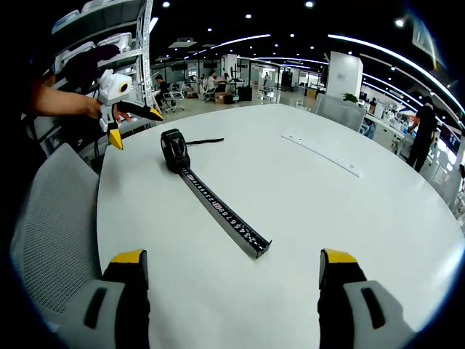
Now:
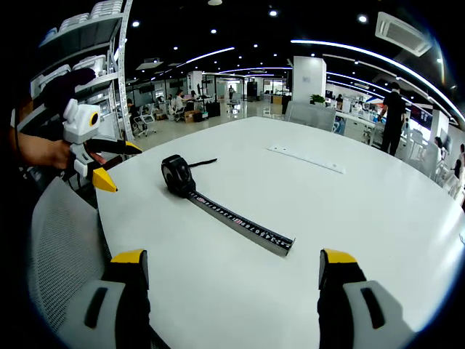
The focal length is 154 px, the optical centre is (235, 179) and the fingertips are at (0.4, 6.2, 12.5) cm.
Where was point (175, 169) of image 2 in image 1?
[169, 143]
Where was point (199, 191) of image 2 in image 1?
[192, 168]
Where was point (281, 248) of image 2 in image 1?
[252, 249]
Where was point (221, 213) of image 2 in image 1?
[204, 194]
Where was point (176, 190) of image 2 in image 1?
[169, 164]
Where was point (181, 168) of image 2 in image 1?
[175, 142]
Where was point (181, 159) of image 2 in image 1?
[178, 133]
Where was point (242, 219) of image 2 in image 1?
[222, 204]
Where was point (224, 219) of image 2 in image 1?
[205, 201]
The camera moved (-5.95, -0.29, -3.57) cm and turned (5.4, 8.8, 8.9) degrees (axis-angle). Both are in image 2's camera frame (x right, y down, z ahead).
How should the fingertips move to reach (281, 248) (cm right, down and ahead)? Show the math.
Match in image 1: (252, 249)
Lens distortion: too large to triangulate
Estimated depth ≈ 20.7 cm
Right of the camera ≈ 6.9 cm
Down from the camera ≈ 10.3 cm
Offset = (right, down, depth) − fingertips = (6.9, 10.3, 20.7) − (0.4, 6.2, 12.5) = (6.5, 4.1, 8.2) cm
Between the fingers? no
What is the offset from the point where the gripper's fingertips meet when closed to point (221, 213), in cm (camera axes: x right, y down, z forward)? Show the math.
Match in image 1: (204, 194)
Lens distortion: small
With the camera's turn undone = (204, 194) rotated by (-5.4, -8.8, -8.9) degrees = (182, 217)
Disparity in x = 182 − 221 = -39 px
Pixels from centre = 182 − 235 = -53 px
Depth = (focal length × move right − pixels from centre × move ahead) / disparity = (154 × (-5.95) − (-53) × (-3.57)) / (-39) = (-916.3 − 189.21) / (-39) = -1105.51 / (-39) = 28.3 cm
Right of the camera = (x − centre x) × depth / focal length = (221 − 235) × 28.3 / 154 = -2.6 cm
Down from the camera = (y − centre y) × depth / focal length = (213 − 179) × 28.3 / 154 = 6.2 cm
Offset = (right, down, depth) − fingertips = (-2.6, 6.2, 28.3) − (0.4, 6.2, 12.5) = (-3.0, 0.0, 15.8) cm
Between the fingers? no
